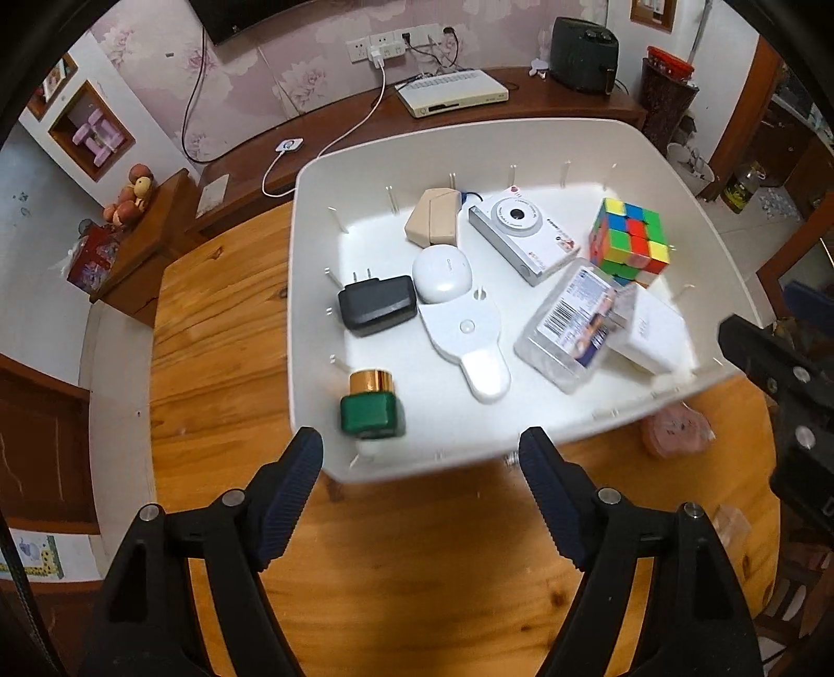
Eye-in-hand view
Which has fewer pixel columns between it and the image's right edge: the colour cube at (628, 241) or the black plug adapter?
The colour cube.
Which side of the black plug adapter, right or left, should a spoon go if it must sit between the black plug adapter and the colour cube at (628, 241) in the picture?
Right.
